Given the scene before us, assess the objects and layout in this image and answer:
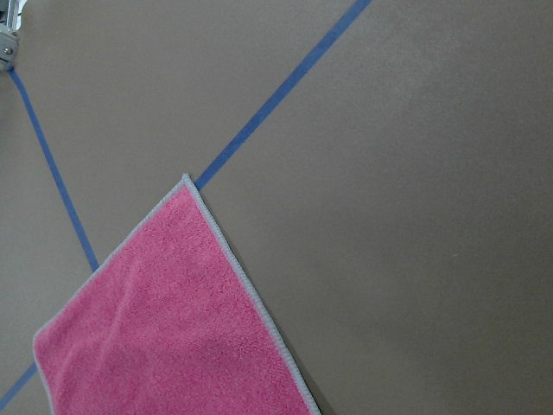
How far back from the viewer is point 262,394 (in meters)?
0.258

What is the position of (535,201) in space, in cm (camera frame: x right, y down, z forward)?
(13.2, -0.3, 20.2)

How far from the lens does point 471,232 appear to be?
215mm

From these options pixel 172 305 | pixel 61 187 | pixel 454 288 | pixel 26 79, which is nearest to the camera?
pixel 454 288

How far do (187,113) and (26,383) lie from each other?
1.039ft

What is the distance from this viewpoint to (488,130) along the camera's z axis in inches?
8.61

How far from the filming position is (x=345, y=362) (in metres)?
0.238

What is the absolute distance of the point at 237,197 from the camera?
30.0 centimetres

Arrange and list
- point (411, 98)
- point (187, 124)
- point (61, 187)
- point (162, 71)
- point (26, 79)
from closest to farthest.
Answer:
point (411, 98) → point (187, 124) → point (162, 71) → point (61, 187) → point (26, 79)

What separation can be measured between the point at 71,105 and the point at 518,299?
450mm

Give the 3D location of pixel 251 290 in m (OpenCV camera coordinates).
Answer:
(-0.018, 0.059, 0.278)

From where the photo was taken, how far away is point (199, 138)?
0.331 metres

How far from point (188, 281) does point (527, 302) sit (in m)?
0.222

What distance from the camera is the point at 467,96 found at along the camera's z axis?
0.745ft

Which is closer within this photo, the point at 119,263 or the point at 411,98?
the point at 411,98

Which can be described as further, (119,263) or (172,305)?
(119,263)

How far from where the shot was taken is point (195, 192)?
321 millimetres

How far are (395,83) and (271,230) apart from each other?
126 millimetres

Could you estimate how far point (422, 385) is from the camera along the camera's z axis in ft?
0.706

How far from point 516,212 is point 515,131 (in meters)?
0.043

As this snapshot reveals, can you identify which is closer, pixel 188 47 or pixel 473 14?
pixel 473 14

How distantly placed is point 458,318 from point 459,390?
3.6cm

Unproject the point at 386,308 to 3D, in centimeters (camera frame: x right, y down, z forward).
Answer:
(6.4, 5.9, 23.1)
